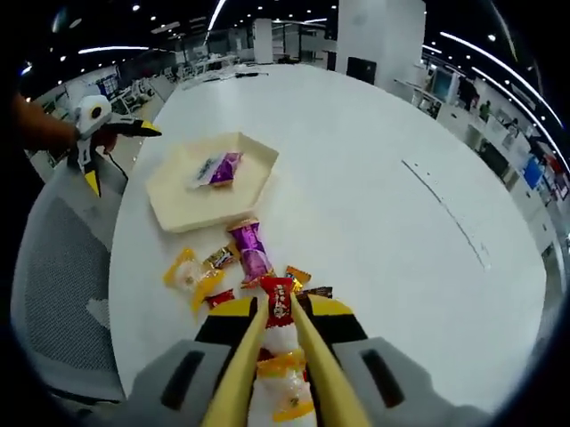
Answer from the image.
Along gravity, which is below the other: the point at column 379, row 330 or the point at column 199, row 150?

point at column 379, row 330

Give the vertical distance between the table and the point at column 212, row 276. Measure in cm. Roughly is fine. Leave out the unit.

2

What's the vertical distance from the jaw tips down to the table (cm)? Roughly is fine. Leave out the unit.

6

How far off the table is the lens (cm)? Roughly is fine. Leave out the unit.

20

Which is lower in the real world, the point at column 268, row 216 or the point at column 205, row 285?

point at column 268, row 216

